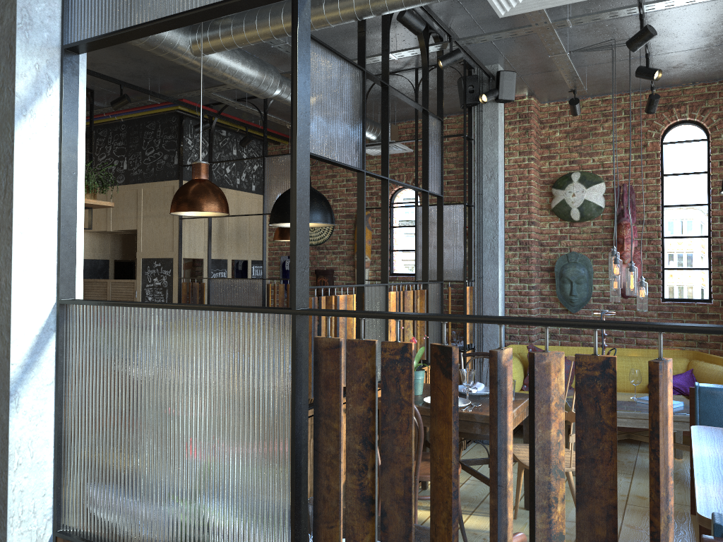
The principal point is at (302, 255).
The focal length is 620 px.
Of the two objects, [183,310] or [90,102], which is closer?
[183,310]

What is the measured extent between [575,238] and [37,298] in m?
6.04

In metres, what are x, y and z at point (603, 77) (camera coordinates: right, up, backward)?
(2.80, 1.66, -5.80)

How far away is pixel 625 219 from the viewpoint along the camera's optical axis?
6123 mm

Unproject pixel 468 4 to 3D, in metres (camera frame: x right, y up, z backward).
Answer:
(1.13, 1.71, -4.24)

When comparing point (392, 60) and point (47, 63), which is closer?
point (47, 63)

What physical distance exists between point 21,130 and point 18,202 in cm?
18

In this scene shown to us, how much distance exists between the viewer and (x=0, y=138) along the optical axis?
1.54m

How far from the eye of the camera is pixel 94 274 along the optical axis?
26.1 ft

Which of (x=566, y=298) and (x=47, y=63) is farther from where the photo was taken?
(x=566, y=298)

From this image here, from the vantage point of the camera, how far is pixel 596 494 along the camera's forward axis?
96 cm

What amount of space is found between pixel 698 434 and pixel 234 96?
4990 millimetres

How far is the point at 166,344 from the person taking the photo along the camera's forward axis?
143 centimetres

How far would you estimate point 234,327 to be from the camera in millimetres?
1331

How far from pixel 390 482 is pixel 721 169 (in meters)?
6.14

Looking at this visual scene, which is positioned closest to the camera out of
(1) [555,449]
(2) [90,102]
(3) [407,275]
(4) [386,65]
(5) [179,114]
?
(1) [555,449]

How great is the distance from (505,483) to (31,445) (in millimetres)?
1137

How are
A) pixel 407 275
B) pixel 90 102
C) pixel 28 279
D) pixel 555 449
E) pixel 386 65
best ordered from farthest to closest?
pixel 407 275 > pixel 90 102 > pixel 386 65 > pixel 28 279 > pixel 555 449

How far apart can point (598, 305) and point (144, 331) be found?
595 centimetres

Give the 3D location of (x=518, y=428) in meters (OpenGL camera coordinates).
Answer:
(2.09, -1.67, -5.99)

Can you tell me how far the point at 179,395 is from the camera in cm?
141

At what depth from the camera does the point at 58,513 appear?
1602 millimetres

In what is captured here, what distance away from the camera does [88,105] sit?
6.86 metres
